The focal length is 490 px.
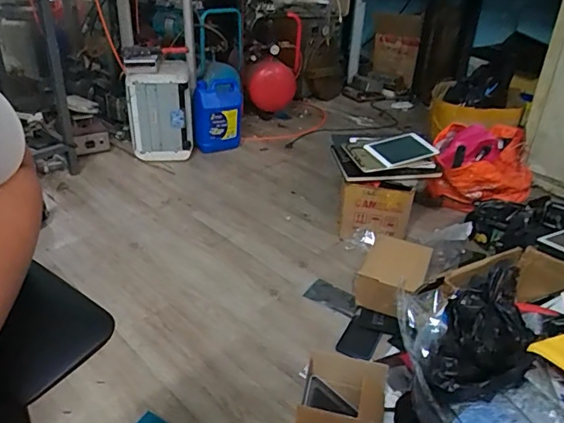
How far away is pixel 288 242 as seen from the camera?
1.530 metres

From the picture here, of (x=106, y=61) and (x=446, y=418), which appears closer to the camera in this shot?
(x=446, y=418)

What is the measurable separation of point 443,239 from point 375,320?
1.377 ft

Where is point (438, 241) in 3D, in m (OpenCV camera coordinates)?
(0.477, 0.092, 1.515)

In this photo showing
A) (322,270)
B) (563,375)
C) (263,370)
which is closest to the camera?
(563,375)

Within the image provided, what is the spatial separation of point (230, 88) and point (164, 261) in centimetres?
86.6

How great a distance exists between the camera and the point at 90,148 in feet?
6.438

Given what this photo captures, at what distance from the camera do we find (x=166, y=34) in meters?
2.339

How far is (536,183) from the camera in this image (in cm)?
178.8

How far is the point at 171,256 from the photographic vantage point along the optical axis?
143.0 centimetres

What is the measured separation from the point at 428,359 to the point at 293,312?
645 mm

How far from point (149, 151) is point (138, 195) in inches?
11.48

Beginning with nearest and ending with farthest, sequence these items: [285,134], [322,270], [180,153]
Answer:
[322,270]
[180,153]
[285,134]

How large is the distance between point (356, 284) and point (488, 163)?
2.031 ft

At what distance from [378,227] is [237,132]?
0.892m

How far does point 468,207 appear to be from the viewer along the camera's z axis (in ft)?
5.415

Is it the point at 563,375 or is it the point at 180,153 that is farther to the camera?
the point at 180,153

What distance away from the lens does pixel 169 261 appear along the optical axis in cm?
140.9

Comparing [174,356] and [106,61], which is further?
[106,61]

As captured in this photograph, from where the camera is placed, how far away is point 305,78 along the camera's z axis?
2.542 meters

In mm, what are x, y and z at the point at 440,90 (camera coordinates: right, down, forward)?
(644, -494, 2020)

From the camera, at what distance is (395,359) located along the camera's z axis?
3.681 feet

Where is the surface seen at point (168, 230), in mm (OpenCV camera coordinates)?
(-356, 60, 1521)
